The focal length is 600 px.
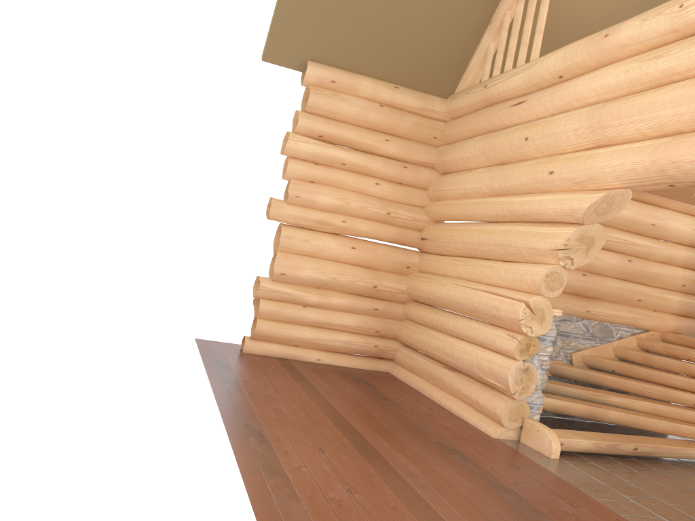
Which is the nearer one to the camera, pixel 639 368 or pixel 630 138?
pixel 630 138

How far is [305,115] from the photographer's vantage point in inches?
345

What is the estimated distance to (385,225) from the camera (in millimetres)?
9357

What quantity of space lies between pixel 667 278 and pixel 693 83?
4.46 m

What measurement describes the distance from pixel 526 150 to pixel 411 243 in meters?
2.82

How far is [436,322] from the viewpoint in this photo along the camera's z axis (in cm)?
837

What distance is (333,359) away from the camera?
30.1 feet

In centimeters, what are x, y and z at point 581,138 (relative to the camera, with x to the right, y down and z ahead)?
(241, -126, 620)

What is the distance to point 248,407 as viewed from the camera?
19.5ft

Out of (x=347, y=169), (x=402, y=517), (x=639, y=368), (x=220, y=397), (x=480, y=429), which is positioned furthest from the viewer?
(x=347, y=169)

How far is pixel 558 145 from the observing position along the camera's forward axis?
6582 millimetres

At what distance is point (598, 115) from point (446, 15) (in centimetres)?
354

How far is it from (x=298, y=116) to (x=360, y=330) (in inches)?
133

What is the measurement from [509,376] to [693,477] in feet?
7.42

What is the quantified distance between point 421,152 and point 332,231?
1.86m

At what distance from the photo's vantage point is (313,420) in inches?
232

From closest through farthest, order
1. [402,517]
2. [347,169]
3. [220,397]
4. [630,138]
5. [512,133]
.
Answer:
[402,517], [630,138], [220,397], [512,133], [347,169]

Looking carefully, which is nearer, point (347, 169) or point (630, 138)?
point (630, 138)

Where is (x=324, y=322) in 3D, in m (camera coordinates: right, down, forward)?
(-0.35, 0.94, 9.11)

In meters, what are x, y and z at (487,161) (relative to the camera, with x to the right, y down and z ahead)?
(1.87, -1.32, 8.03)

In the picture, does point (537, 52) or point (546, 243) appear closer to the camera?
point (546, 243)

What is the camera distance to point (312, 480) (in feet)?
14.3

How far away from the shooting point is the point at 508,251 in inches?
284
